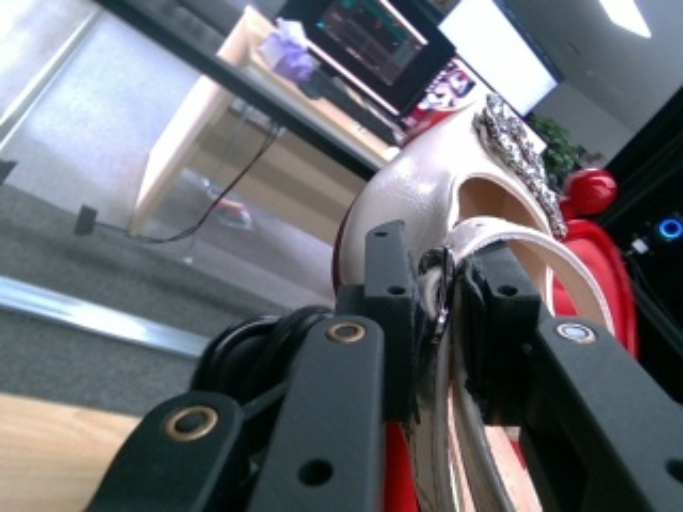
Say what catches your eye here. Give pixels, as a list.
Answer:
- white sandal [413,193]

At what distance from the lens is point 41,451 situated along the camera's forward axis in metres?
0.427

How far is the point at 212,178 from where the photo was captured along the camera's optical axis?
1.506 m

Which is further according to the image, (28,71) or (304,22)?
(28,71)

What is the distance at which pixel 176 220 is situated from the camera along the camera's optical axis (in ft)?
5.826

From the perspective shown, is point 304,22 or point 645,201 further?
point 304,22

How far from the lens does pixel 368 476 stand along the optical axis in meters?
0.048

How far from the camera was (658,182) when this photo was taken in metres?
1.251

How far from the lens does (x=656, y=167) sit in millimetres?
1263

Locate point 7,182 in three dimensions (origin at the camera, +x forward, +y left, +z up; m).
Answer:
(1.426, 0.961, 0.213)

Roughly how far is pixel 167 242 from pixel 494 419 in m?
1.740

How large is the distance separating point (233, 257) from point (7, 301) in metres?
0.807

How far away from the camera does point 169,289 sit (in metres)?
1.553

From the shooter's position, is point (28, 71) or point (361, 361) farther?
point (28, 71)

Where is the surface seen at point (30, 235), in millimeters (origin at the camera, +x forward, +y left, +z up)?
(1354, 852, 56)

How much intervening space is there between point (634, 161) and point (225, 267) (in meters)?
1.449

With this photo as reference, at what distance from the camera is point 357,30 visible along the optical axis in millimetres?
1481

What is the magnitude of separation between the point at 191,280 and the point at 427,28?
3.808 feet
